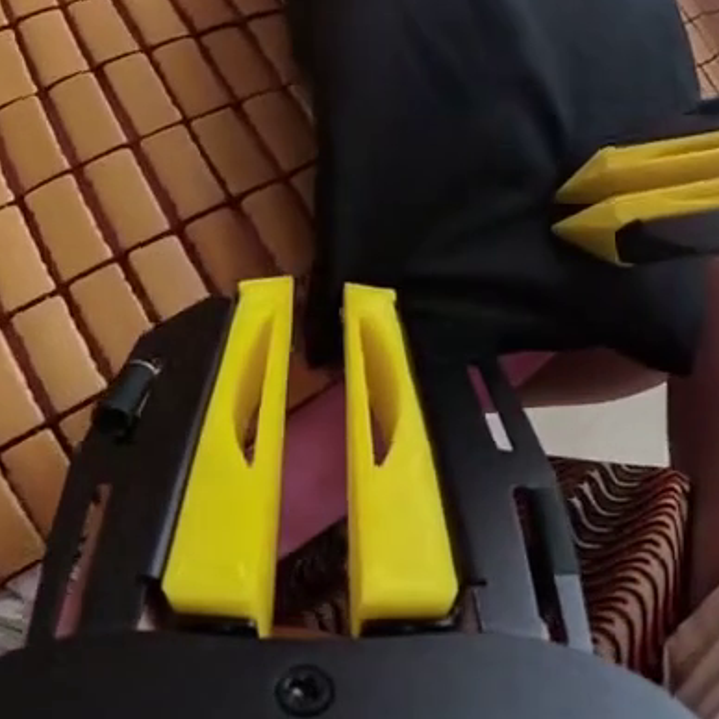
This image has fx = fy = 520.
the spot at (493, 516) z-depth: 7.6 cm
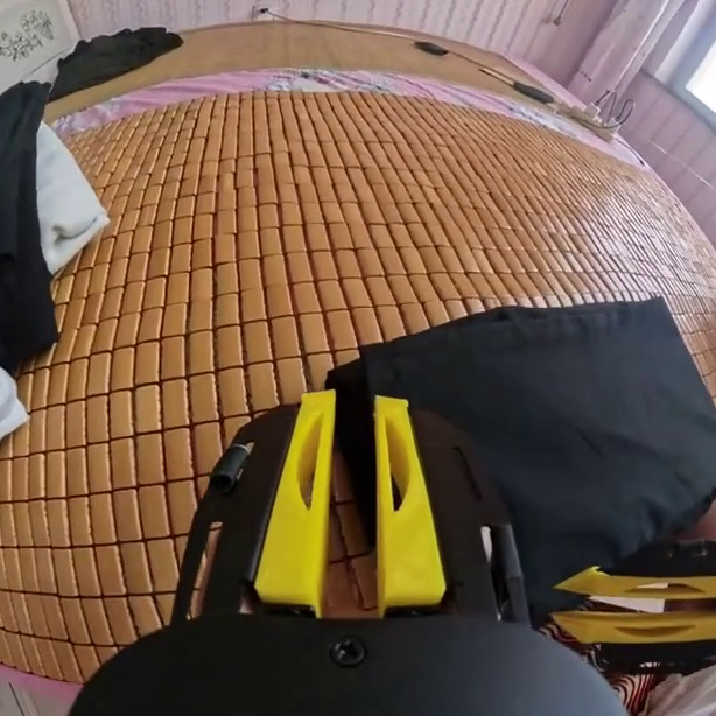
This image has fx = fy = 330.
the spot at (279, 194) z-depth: 38.8 cm
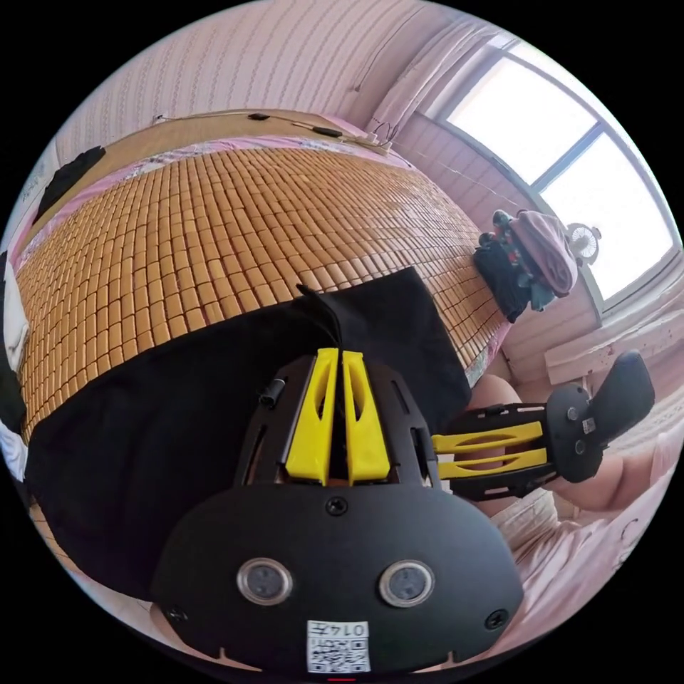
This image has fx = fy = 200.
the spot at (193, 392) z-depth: 18.6 cm
